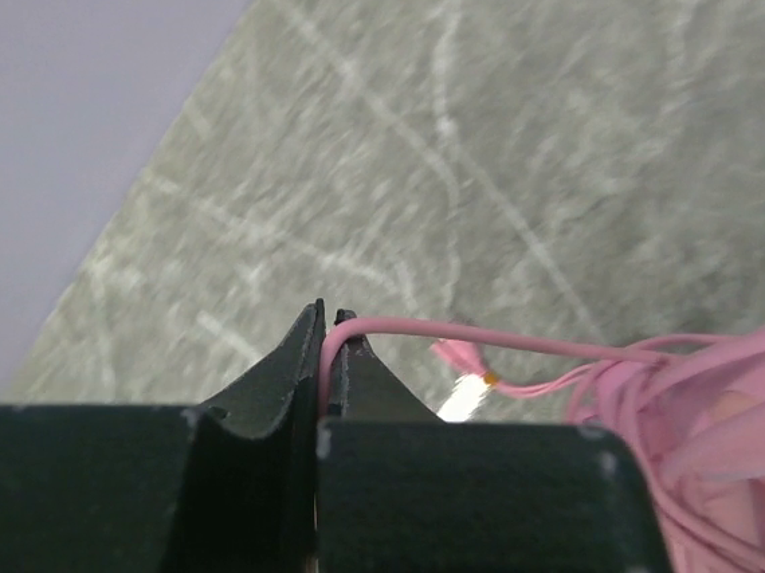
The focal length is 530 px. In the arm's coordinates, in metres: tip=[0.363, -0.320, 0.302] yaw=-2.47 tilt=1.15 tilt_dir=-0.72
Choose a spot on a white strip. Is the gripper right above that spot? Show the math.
White strip: pixel (471, 391)
Going straight down, the gripper lands at: (486, 361)
Gap right in the image: about -0.012 m
Gap up in the image: about -0.022 m
Image right, in the arm's axes = (cos(yaw), sin(yaw)) = (cos(-2.47), sin(-2.47)) = (-0.783, -0.622)
Image up, in the arm's axes = (-sin(yaw), cos(yaw)) = (0.622, -0.783)
Move = gap right * image right + gap up * image up = -0.012 * (-0.783, -0.622) + (-0.022) * (0.622, -0.783) = (-0.004, 0.025) m
Goal = tip + move = (0.363, -0.320) + (-0.004, 0.025) = (0.359, -0.295) m
Distance to move = sqrt((-0.004)^2 + 0.025^2) = 0.025 m
Lined up (within 0.02 m)? 0.025 >= 0.02, so no
